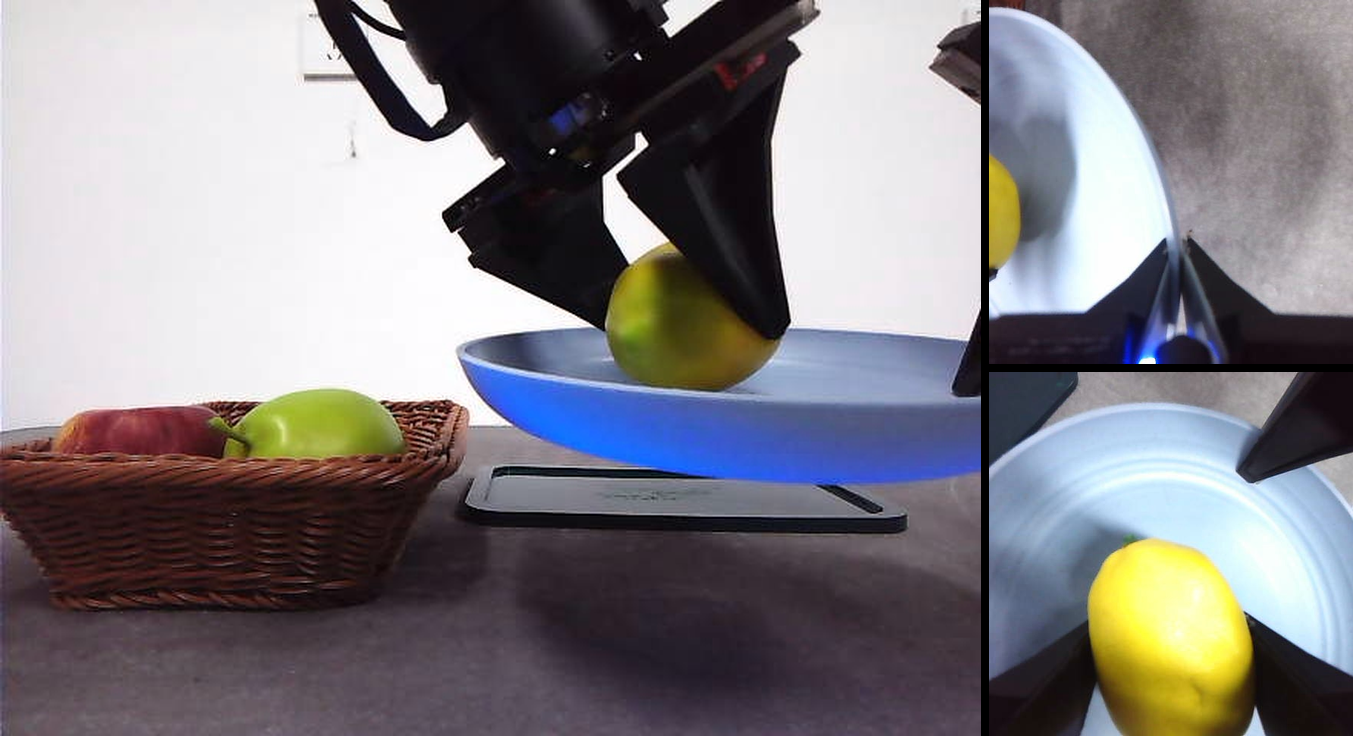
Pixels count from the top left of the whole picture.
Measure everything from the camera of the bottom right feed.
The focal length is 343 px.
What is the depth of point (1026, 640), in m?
0.17
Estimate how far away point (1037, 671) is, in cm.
8.8
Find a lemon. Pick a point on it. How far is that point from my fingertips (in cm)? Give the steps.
Where the fingertips would meet: at (1171, 623), depth ≈ 13.3 cm
Lemon: at (1169, 637), depth ≈ 9.1 cm
Forward = object depth - fingertip depth = 9.1 - 13.3 = -4.2 cm
Right of the fingertips ≈ 0.0 cm
Down from the fingertips ≈ -0.5 cm
Total distance = √(forward² + right² + down²) = √((-4.2)² + 0.0² + (-0.5)²) = 4.2 cm
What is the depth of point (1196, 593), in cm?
9.7
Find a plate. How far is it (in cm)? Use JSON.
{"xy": [1226, 508], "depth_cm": 21.1}
